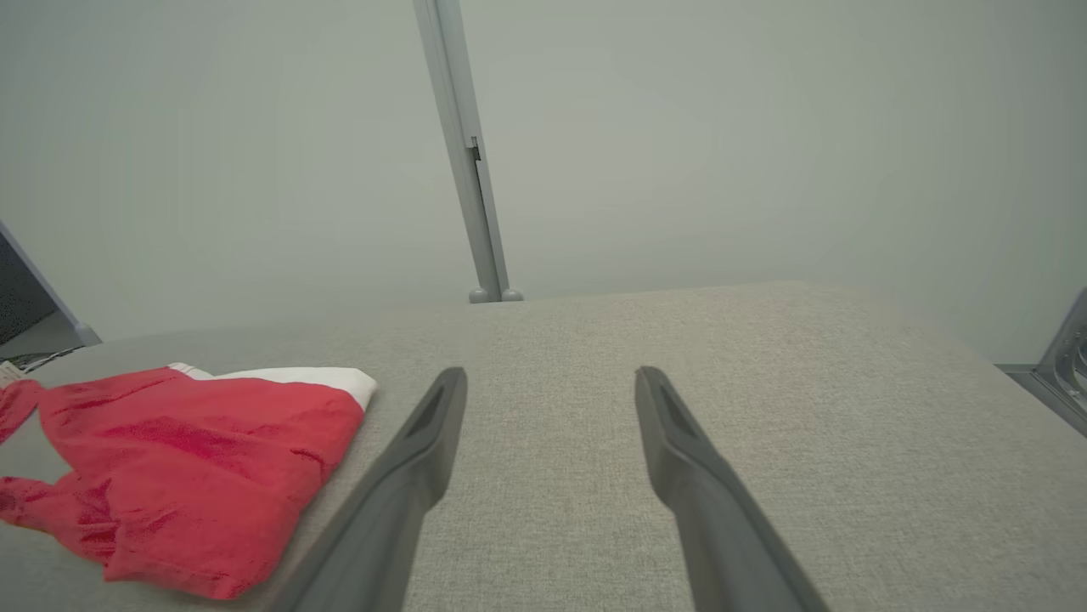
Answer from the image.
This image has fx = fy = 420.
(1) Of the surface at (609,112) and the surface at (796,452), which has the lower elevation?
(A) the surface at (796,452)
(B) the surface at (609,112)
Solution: (A) the surface at (796,452)
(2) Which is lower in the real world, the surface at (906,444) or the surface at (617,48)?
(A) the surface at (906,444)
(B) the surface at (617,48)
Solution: (A) the surface at (906,444)
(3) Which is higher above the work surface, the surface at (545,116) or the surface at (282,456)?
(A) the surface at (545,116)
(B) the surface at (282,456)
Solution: (A) the surface at (545,116)
